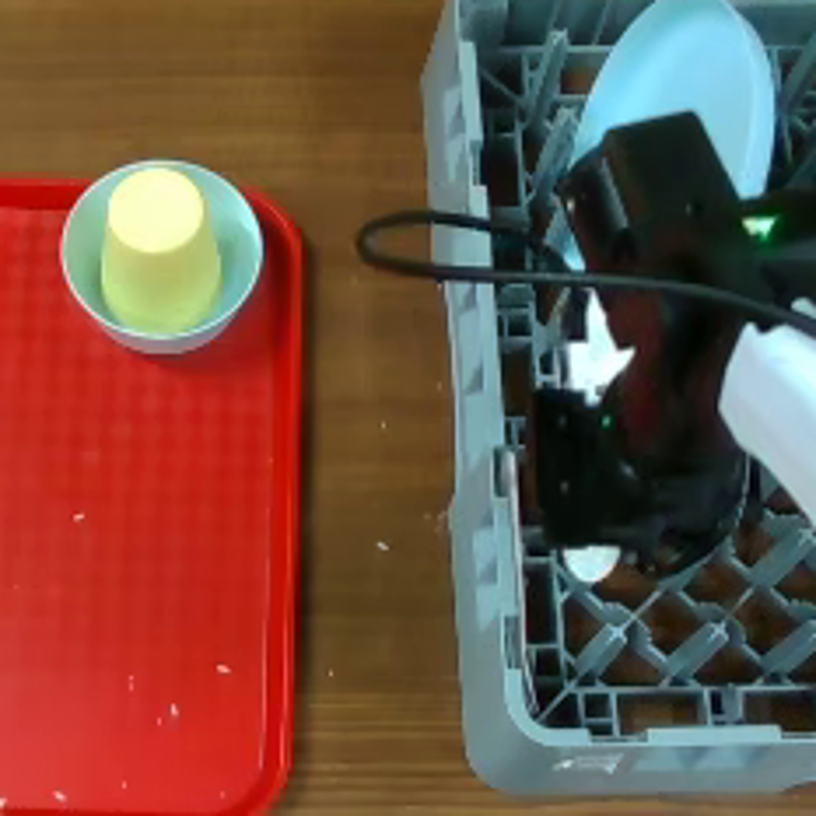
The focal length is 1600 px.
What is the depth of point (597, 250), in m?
0.65
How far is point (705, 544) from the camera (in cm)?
72.5
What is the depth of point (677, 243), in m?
0.56
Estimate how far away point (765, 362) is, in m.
0.52
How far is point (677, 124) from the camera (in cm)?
62.9
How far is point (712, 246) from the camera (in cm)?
54.2
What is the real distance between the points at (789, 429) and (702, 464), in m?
0.14
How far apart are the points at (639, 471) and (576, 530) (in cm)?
5.3
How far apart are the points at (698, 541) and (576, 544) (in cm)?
5.5
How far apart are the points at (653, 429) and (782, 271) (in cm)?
11.9
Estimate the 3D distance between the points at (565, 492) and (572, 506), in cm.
0.7
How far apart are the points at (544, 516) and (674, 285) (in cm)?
17.1
